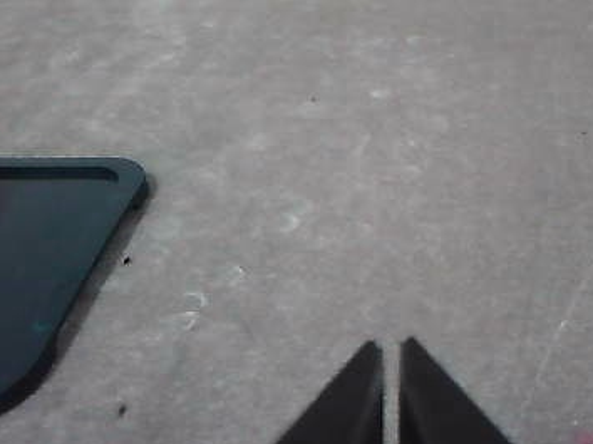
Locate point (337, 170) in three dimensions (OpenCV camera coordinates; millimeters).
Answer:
(21, -27, 391)

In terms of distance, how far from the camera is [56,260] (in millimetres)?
343

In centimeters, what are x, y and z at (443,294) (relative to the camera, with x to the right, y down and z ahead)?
(6.0, 3.0, 30.8)

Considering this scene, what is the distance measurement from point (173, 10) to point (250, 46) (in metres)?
0.102

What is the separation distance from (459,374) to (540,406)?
0.100ft

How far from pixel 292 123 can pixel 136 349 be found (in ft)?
0.600

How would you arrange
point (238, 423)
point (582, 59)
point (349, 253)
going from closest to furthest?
point (238, 423) < point (349, 253) < point (582, 59)

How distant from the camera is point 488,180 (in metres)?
0.372

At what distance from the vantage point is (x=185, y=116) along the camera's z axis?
454mm

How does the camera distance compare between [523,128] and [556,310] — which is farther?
[523,128]

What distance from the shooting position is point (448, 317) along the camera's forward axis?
0.296 m

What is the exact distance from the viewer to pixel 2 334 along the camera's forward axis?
30.8 centimetres

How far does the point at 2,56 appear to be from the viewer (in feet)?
1.799

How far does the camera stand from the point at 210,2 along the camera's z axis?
24.06 inches

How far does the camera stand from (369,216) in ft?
1.166

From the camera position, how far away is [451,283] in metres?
0.312

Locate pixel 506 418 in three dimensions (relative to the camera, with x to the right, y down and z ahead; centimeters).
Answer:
(7.1, 6.7, 25.5)

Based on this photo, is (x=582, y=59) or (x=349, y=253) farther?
(x=582, y=59)

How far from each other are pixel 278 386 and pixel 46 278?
0.388 feet

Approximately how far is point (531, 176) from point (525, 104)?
80mm

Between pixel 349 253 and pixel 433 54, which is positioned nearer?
pixel 349 253

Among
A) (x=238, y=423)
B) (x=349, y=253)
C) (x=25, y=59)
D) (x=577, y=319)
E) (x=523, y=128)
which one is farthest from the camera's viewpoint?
(x=25, y=59)

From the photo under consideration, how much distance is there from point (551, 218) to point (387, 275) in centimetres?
8.7
